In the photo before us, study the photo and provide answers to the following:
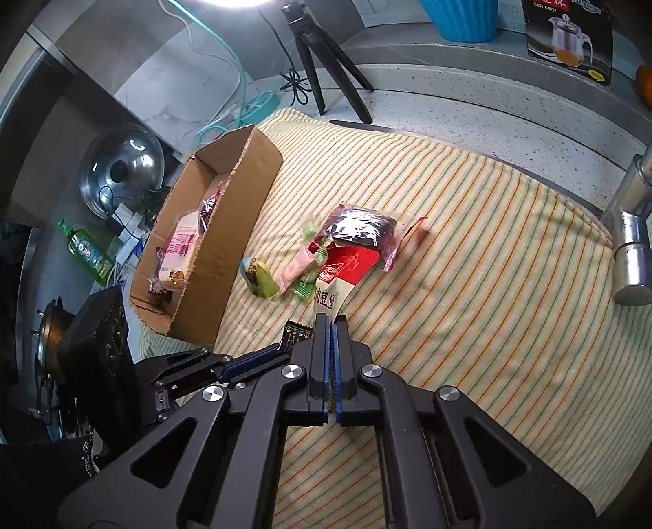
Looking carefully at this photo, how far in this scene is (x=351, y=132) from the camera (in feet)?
0.94

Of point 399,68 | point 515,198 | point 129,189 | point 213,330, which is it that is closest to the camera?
point 515,198

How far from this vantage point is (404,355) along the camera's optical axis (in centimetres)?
15.5

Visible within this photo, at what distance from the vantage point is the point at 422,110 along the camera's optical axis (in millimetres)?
289

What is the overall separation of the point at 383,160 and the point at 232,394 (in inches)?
9.30

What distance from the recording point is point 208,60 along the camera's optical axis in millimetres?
455

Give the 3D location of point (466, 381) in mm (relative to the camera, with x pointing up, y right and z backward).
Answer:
(-79, 89, -128)

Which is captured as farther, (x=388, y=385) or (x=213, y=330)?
(x=213, y=330)

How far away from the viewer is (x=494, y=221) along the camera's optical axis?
160 mm

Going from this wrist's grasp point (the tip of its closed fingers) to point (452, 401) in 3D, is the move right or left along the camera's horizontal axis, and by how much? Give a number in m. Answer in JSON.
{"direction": "right", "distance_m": 0.037}

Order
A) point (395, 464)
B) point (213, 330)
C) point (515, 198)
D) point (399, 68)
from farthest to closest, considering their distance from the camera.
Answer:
point (399, 68) > point (213, 330) > point (515, 198) > point (395, 464)

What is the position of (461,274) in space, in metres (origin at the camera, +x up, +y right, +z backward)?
(-0.011, 0.094, -0.158)

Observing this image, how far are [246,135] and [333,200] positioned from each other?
0.16m

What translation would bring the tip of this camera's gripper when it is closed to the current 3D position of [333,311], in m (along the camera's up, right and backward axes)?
(0.007, 0.002, -0.005)

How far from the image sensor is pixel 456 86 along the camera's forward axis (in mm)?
247

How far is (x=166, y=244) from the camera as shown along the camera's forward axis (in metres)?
0.30

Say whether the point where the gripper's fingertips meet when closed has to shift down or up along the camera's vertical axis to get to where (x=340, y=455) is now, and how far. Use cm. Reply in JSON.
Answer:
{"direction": "down", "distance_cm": 10.9}

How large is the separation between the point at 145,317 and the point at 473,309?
32.9 centimetres

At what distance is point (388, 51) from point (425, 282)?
0.34m

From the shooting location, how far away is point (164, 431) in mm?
45

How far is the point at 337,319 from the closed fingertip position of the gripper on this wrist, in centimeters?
0.7

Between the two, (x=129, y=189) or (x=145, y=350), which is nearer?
(x=145, y=350)

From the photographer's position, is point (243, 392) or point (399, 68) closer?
point (243, 392)

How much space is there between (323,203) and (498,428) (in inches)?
9.13

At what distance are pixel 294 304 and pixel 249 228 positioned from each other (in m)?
0.11

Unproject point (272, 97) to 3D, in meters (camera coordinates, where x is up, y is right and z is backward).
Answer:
(0.362, -0.123, -0.477)

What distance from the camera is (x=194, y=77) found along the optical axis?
458 mm
